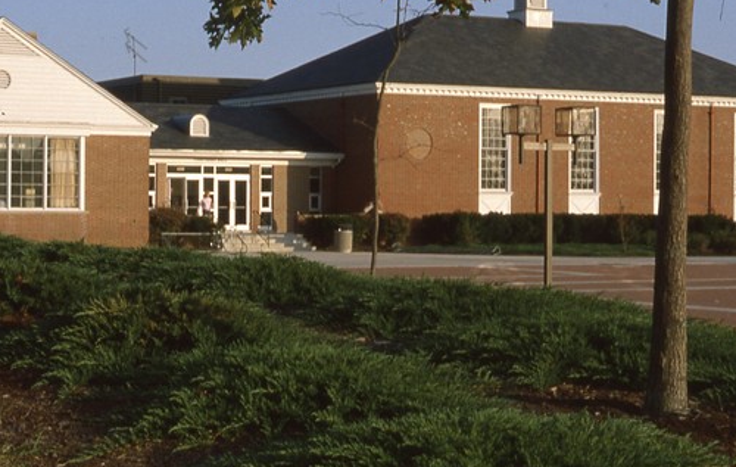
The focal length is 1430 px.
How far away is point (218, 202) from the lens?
45.5m

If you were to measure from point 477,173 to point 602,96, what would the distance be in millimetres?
5483

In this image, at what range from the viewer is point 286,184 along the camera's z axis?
152 ft

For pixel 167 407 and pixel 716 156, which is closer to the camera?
pixel 167 407

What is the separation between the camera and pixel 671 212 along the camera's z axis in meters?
8.51

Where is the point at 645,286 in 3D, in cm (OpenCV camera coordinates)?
(512, 97, 2677)

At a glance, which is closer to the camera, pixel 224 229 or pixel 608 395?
pixel 608 395

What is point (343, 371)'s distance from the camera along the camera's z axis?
27.4ft

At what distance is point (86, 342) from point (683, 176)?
404 cm

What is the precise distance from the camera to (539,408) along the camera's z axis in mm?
8791

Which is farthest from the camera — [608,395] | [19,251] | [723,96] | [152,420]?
[723,96]

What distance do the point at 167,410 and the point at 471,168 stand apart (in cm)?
3991

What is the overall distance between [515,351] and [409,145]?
119 ft

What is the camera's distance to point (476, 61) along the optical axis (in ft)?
159

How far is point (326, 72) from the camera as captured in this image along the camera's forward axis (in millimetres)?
49223

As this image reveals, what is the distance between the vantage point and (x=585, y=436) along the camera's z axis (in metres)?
6.93

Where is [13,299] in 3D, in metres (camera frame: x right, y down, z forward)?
(-2.73, 0.51, 10.99)

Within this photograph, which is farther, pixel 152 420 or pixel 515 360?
pixel 515 360

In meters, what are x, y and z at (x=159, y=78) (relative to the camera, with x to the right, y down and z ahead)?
(-8.42, -6.25, 57.53)

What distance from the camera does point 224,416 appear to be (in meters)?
7.98

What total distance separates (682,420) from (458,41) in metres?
41.4

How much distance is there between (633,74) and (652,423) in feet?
144

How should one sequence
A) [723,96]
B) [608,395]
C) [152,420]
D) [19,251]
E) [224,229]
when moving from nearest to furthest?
[152,420] → [608,395] → [19,251] → [224,229] → [723,96]
